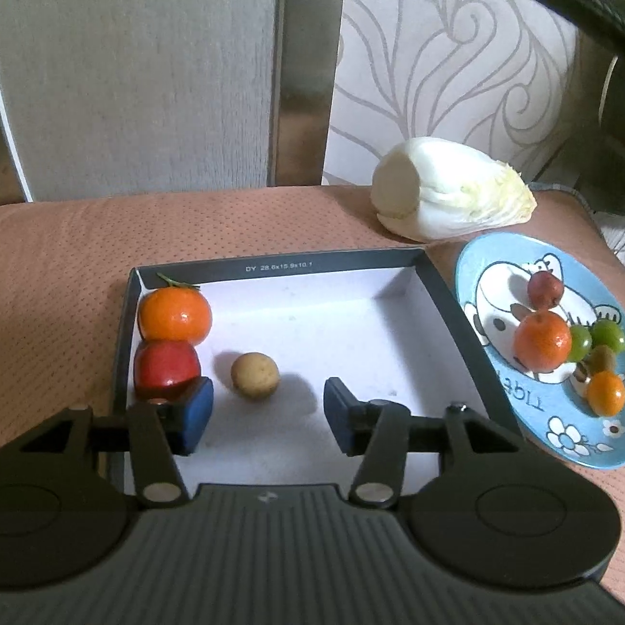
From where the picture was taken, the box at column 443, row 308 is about 18.4 centimetres away.
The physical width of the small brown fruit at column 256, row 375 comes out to 2.2 centimetres.
